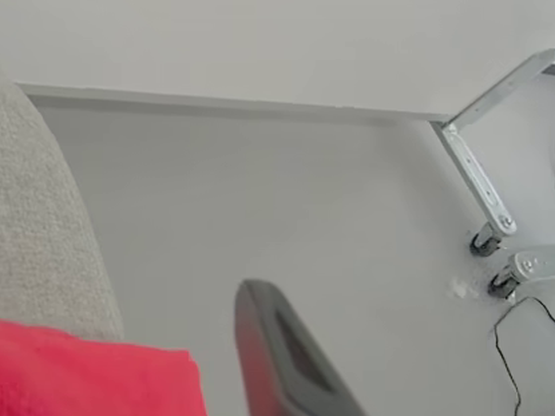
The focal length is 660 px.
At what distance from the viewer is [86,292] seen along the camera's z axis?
29.5cm

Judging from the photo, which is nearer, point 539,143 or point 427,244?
point 427,244

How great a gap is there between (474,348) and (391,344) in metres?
0.152

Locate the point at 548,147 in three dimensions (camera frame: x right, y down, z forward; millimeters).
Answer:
(507, -119, 1467)

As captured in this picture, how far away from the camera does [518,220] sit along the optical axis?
1.262 meters

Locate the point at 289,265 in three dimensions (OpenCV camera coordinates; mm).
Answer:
(12, 75, 905)

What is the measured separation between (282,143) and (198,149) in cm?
16.0

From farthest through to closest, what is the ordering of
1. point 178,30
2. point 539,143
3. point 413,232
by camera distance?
point 539,143 > point 413,232 > point 178,30

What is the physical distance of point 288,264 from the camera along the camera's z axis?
2.978ft

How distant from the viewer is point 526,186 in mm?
1335

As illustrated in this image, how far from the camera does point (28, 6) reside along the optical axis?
0.553m

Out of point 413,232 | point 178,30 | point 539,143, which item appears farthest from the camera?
point 539,143

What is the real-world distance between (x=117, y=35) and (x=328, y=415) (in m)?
0.626

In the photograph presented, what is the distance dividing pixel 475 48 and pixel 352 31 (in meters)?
0.283

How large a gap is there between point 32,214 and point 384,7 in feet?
2.147

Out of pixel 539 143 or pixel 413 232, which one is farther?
pixel 539 143

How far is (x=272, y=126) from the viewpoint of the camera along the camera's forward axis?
1030 millimetres

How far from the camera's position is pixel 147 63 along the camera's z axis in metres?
0.716

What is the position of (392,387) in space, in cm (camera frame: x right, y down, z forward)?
(13.6, 22.4, 90.8)

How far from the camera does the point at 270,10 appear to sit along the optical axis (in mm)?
750

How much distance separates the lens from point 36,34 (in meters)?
0.587

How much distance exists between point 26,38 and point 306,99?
18.64 inches
